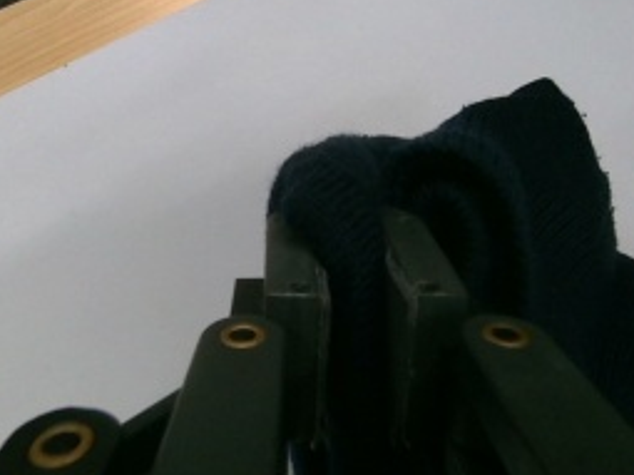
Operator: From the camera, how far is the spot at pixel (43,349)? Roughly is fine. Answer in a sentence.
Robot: It's about 24 centimetres away.
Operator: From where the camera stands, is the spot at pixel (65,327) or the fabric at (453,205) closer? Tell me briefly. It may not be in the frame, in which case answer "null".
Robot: The fabric at (453,205).
